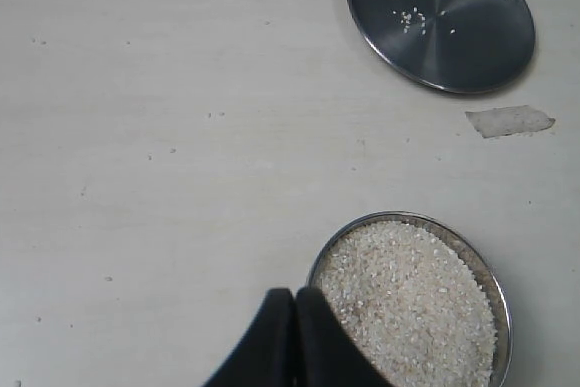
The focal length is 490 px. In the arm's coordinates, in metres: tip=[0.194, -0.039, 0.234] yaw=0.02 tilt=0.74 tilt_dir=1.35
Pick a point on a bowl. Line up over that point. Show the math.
Bowl: at (466, 252)
Spot straight below the gripper: (213, 359)
Gap right in the image ≈ 0.171 m
Gap up in the image ≈ 0.074 m
Image right, in the arm's axes = (cos(yaw), sin(yaw)) = (cos(0.02), sin(0.02)) = (1.000, 0.020)
Image up, in the arm's axes = (-sin(yaw), cos(yaw)) = (-0.020, 1.000)
Move = gap right · image right + gap up · image up = 0.171 · (1.000, 0.020) + 0.074 · (-0.020, 1.000) = (0.170, 0.077) m
Goal = tip + move = (0.194, -0.039) + (0.170, 0.077) = (0.364, 0.038) m
Distance to move = √(0.170² + 0.077²) = 0.187 m
Lined up already (within 0.02 m)? 0.187 ≥ 0.02, so no
